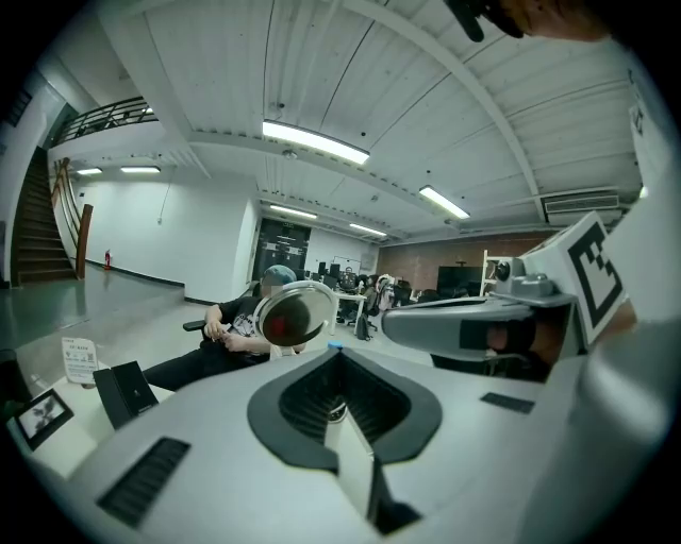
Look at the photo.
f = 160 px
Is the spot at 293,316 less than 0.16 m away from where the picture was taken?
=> No.
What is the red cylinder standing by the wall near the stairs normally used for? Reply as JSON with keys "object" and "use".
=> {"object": "fire extinguisher", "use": "putting out small fires"}
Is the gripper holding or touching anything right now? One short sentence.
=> I can't tell for sure, but no object is clearly held in a gripper in this view.
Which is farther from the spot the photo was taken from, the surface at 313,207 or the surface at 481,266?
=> The surface at 313,207, by depth.
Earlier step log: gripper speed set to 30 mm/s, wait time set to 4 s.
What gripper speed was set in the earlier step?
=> 30 mm/s
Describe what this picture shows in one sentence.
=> A fisheye view of an office-like room with a grey machine surface and a round shiny object up close, a seated person in dark clothes, desks at the back and stairs on the left.
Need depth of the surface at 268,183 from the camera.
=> I'd estimate 3.25 m.
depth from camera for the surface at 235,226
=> Roughly 2.95 m from the viewpoint.
